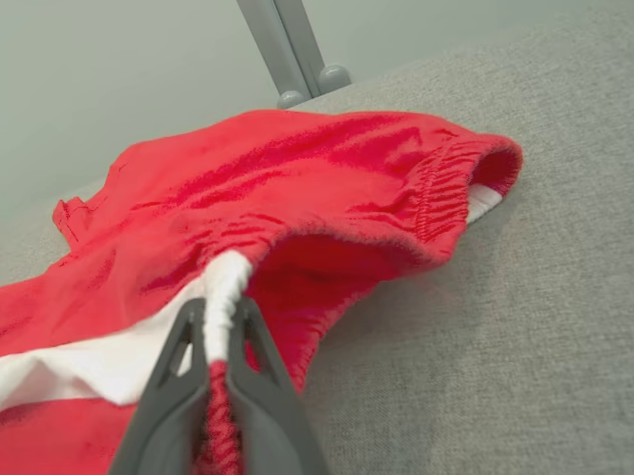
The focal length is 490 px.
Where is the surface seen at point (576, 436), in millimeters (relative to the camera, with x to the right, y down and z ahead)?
(69, 54, 147)

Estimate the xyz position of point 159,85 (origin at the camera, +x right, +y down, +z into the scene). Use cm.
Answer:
(-20.7, -20.5, 64.7)

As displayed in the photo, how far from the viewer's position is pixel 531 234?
200 mm

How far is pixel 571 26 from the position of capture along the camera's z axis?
0.984 feet

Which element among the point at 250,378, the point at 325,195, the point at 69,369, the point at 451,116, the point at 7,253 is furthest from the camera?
the point at 7,253

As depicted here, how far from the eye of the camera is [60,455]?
14.2 cm

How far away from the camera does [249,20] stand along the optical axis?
604mm

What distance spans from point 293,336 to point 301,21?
552mm

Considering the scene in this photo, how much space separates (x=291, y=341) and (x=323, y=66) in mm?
567

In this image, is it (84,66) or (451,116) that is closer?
(451,116)

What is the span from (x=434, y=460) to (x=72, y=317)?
0.405 feet

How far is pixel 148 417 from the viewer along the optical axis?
6.8 cm

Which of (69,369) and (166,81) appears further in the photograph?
(166,81)

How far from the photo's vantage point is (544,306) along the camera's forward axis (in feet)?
0.58

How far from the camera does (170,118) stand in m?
0.68

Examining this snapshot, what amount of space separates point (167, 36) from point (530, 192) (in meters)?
0.53

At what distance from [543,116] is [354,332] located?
133 mm

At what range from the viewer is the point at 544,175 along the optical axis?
0.22 meters

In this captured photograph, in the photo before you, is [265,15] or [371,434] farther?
[265,15]

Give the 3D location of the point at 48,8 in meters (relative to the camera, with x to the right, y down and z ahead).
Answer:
(-0.328, -0.288, 0.573)

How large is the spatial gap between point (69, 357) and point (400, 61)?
60.2 cm

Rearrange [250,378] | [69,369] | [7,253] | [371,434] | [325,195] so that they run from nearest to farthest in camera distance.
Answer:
1. [250,378]
2. [69,369]
3. [371,434]
4. [325,195]
5. [7,253]

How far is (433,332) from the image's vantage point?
0.18 meters
